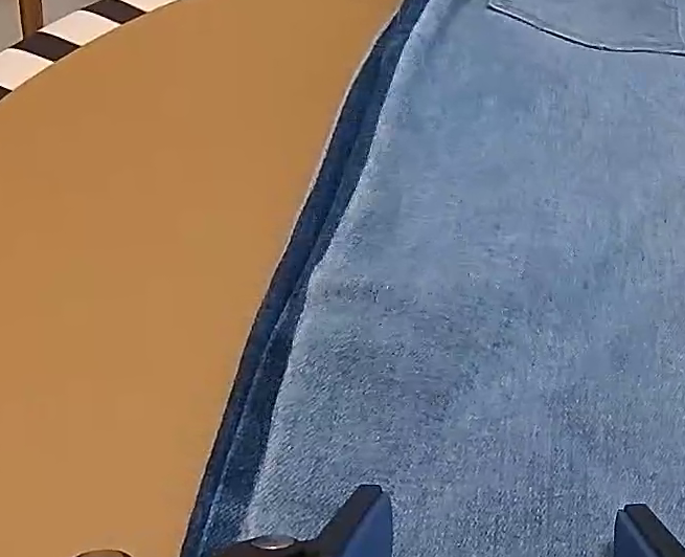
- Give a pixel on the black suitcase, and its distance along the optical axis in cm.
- I don't see a black suitcase.
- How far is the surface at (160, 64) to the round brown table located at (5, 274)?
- Close to 11.5 cm.
